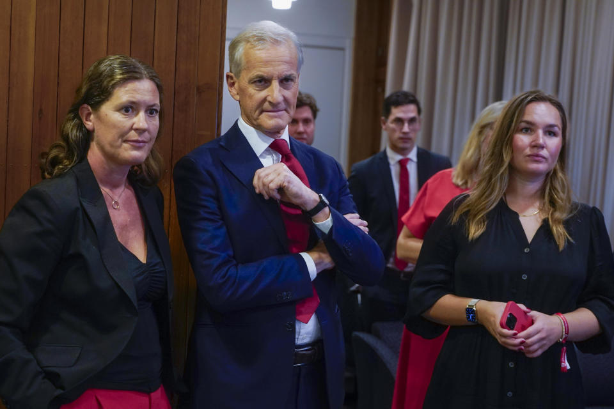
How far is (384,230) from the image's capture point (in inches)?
156

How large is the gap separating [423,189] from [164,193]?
1262 mm

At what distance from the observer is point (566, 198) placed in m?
2.23

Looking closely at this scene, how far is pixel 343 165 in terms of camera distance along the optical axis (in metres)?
6.14

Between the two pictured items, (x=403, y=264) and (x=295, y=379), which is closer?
(x=295, y=379)

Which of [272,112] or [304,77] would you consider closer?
[272,112]

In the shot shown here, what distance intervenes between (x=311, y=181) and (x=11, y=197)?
0.89m

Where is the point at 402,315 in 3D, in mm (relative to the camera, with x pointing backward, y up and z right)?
(-3857, -612, 528)

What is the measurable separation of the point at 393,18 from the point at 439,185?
9.67ft

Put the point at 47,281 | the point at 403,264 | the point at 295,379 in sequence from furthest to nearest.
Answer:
1. the point at 403,264
2. the point at 295,379
3. the point at 47,281

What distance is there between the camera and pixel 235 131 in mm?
1952

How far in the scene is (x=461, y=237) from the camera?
7.24 feet

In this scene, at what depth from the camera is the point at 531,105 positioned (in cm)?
224

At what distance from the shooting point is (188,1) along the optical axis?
2178mm

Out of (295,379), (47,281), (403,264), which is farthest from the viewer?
(403,264)

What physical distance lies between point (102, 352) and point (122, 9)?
1045 millimetres

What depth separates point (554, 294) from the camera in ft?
6.93

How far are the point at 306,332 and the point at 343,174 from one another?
20.8 inches

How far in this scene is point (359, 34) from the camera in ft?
19.8

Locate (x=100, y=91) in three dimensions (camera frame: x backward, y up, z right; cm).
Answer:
(-174, 28, -51)

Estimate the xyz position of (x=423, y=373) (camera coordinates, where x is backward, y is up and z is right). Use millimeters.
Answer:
(-2592, -627, 430)

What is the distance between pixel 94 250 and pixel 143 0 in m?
0.87

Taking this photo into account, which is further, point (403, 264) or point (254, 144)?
point (403, 264)
